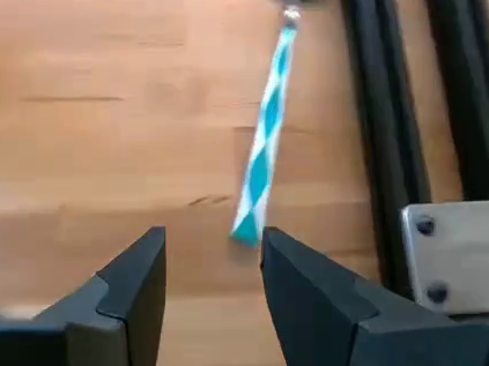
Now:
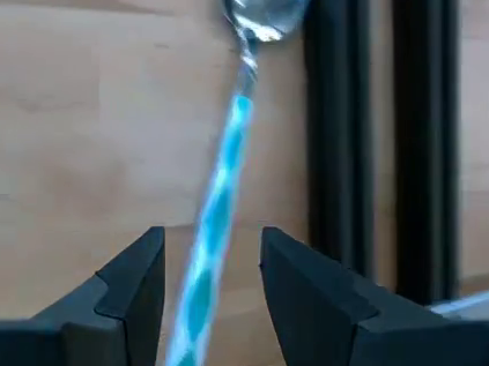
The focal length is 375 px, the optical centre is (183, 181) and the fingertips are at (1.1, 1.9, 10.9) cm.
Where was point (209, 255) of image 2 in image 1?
[266, 137]
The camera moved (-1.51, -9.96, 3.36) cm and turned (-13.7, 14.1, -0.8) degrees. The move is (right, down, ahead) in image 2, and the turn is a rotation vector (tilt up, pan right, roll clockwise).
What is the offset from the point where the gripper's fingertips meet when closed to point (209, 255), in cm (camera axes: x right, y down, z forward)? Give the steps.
In image 1: (266, 137)
Lens distortion: small
With the camera's turn undone = (266, 137) rotated by (13.7, -14.1, 0.8) degrees = (175, 44)
Parallax in y = 44 - 255 = -211 px
Pixels from centre = 44 - 181 = -137 px
Depth = (focal length * move down - pixels from centre * move ahead) / parallax = (375 * (-9.96) - (-137) * 3.36) / (-211) = (-3735 - (-460.32)) / (-211) = -3274.68 / (-211) = 15.5 cm
Right of the camera = (x - centre x) * depth / focal length = (209 - 183) * 15.5 / 375 = 1.1 cm
Down from the camera = (y - centre y) * depth / focal length = (255 - 181) * 15.5 / 375 = 3.1 cm
From the fingertips = (right, down, depth) - fingertips = (1.1, 3.1, 15.5) - (1.1, 1.9, 10.9) = (0.0, 1.2, 4.6) cm
Would closing now pinch that exact spot? no
